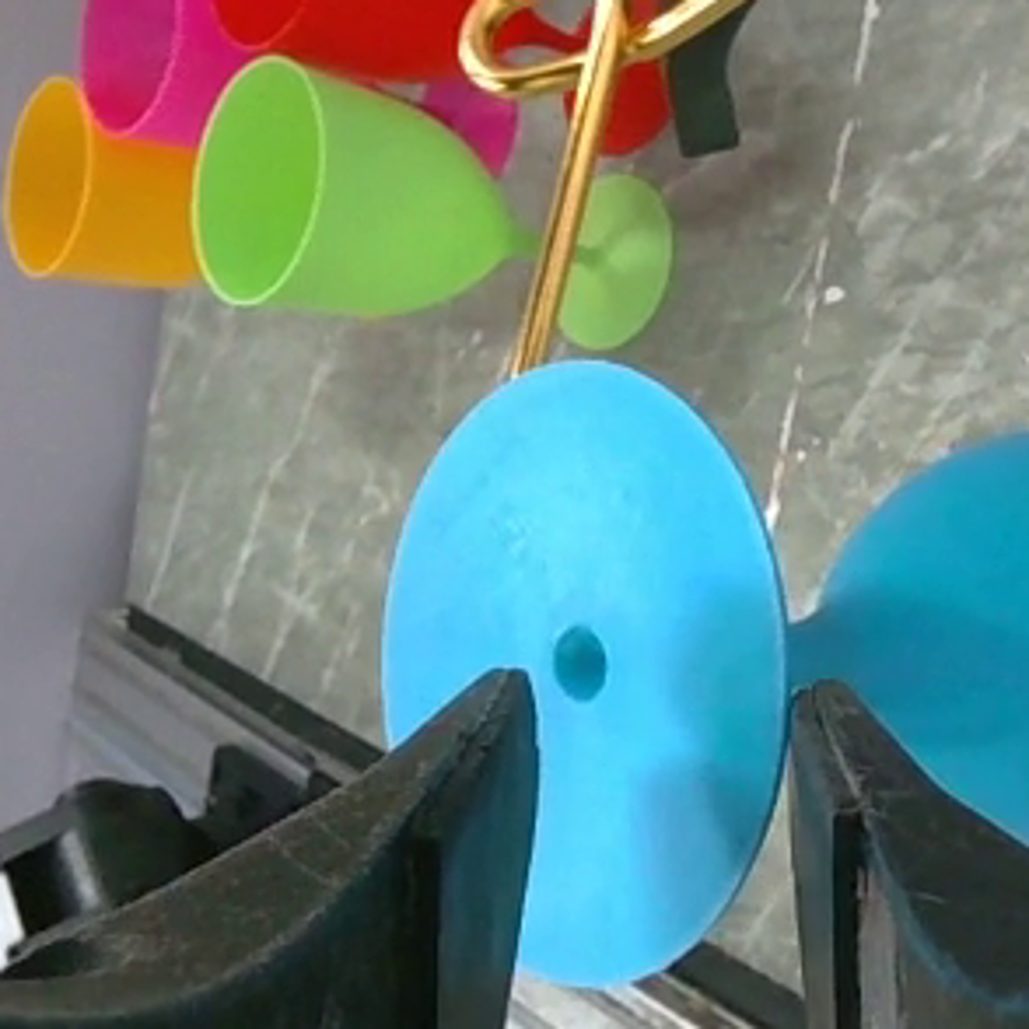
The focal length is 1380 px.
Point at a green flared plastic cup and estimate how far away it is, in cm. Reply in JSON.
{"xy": [344, 204], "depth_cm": 44.3}
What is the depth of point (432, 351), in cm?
66.6
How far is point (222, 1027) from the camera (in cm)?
6.2
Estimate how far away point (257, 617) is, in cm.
76.5
